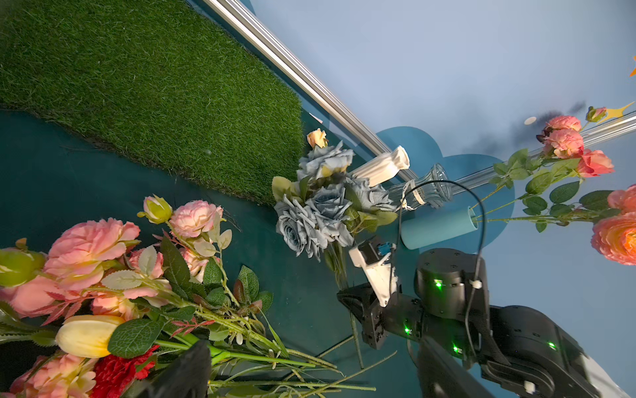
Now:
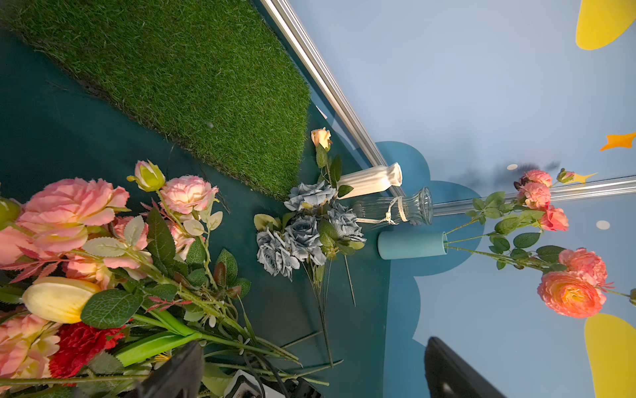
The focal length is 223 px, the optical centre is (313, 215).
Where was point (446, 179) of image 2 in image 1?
[459, 152]
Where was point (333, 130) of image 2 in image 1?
[330, 131]
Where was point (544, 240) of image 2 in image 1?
[586, 187]
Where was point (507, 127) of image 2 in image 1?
[512, 80]
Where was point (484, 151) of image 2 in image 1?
[493, 112]
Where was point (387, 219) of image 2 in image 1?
[403, 206]
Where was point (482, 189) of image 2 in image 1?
[502, 152]
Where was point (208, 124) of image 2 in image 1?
[206, 151]
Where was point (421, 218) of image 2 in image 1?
[439, 196]
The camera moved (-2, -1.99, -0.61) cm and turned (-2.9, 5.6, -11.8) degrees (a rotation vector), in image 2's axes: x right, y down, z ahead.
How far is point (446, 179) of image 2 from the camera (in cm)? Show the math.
Same point in image 1: (459, 152)
Lens distortion: small
Without the rotation = (459, 152) rotated by (2.9, -5.6, 11.8) degrees = (441, 172)
Disparity in y = 172 − 179 = -7 px, too small to triangulate
Estimated depth ≈ 77.5 cm
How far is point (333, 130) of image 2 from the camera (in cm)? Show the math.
Same point in image 1: (330, 131)
Lens distortion: small
Without the rotation = (330, 131) rotated by (2.9, -5.6, 11.8) degrees = (327, 122)
Disparity in y = 122 − 130 = -8 px, too small to triangulate
Estimated depth ≈ 62.4 cm
